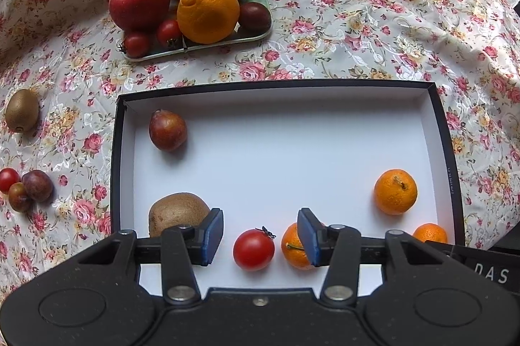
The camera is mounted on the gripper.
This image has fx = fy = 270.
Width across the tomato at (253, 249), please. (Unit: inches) 1.4
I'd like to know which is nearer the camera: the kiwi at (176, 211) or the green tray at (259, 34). kiwi
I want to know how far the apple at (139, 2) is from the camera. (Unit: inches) 9.4
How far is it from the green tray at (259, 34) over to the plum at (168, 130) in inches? 6.3
